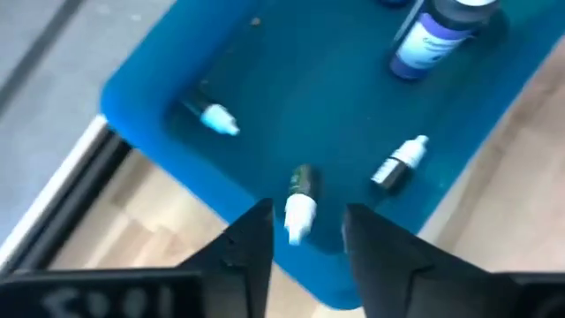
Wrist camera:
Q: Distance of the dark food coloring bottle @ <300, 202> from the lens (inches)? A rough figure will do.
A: Along the camera's viewing axis, the dark food coloring bottle @ <300, 202> is 7 in out.
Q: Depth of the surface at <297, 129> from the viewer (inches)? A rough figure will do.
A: In camera coordinates, the surface at <297, 129> has a depth of 9 in.
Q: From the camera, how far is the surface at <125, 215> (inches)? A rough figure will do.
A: Measured from the camera, the surface at <125, 215> is 9 in away.
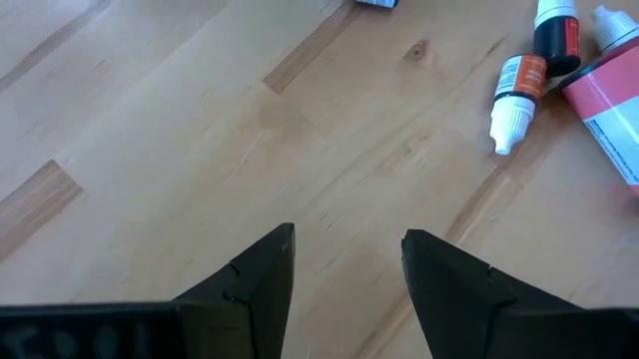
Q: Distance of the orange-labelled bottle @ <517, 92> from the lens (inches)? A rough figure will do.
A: Along the camera's viewing axis, the orange-labelled bottle @ <517, 92> is 6 in out.
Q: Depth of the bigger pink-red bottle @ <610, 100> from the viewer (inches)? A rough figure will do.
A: In camera coordinates, the bigger pink-red bottle @ <610, 100> has a depth of 6 in.
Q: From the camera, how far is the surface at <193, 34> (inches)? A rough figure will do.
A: Measured from the camera, the surface at <193, 34> is 7 in away.
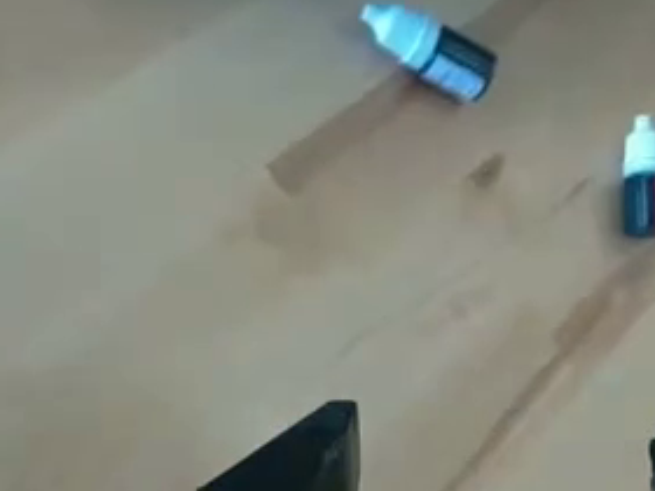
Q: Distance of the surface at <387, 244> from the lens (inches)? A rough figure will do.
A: Along the camera's viewing axis, the surface at <387, 244> is 10 in out.
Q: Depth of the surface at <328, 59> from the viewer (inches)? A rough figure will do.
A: In camera coordinates, the surface at <328, 59> has a depth of 10 in.
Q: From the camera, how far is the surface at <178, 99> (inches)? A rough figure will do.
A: Measured from the camera, the surface at <178, 99> is 10 in away.
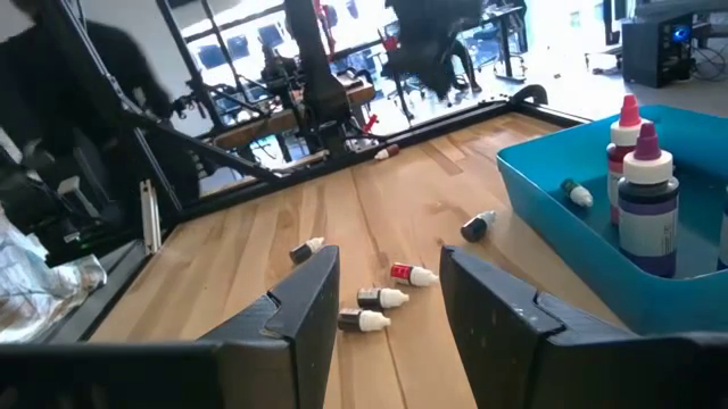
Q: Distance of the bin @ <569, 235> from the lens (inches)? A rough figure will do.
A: Along the camera's viewing axis, the bin @ <569, 235> is 11 in out.
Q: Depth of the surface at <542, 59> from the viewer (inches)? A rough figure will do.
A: In camera coordinates, the surface at <542, 59> has a depth of 177 in.
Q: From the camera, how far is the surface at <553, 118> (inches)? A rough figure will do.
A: Measured from the camera, the surface at <553, 118> is 25 in away.
